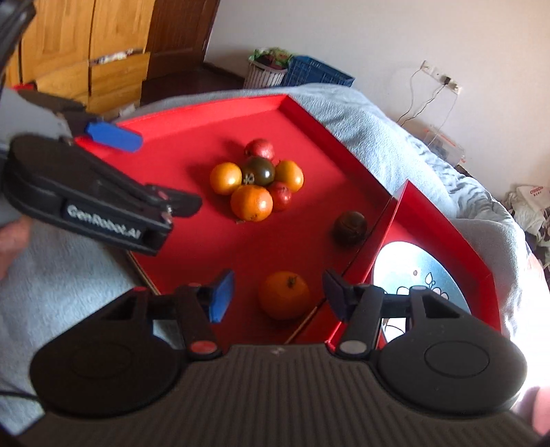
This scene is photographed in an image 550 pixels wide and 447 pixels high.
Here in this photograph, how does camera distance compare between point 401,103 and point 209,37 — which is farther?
point 209,37

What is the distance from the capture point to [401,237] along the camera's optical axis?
34.7 cm

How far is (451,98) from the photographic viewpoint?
1.462 meters

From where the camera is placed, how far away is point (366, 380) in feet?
0.144

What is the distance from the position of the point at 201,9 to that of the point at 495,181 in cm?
300.1

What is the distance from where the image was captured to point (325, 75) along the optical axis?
1611 millimetres

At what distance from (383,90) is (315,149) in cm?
174.2

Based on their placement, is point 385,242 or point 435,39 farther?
point 435,39

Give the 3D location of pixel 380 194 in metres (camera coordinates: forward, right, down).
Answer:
(0.368, 0.156, -0.026)

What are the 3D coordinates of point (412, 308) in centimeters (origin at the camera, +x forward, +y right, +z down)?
(7.1, 4.4, 3.2)

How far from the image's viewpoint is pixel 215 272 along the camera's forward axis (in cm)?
20.1

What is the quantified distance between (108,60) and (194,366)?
1582 millimetres

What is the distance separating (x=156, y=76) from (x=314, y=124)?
7.179 ft

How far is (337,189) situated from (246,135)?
0.145 metres

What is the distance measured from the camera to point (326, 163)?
378 mm

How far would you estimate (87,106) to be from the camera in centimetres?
104.9

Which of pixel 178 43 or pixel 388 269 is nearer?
pixel 388 269

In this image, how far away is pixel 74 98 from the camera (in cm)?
93.9

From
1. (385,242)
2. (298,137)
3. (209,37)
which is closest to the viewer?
(385,242)

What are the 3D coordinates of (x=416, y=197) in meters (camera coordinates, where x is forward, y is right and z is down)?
(0.357, 0.216, -0.022)

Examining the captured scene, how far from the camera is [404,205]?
372 mm

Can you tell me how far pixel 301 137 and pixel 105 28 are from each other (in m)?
1.319

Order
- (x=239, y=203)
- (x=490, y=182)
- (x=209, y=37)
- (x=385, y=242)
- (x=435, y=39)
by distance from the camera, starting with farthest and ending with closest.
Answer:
(x=209, y=37) → (x=490, y=182) → (x=435, y=39) → (x=385, y=242) → (x=239, y=203)
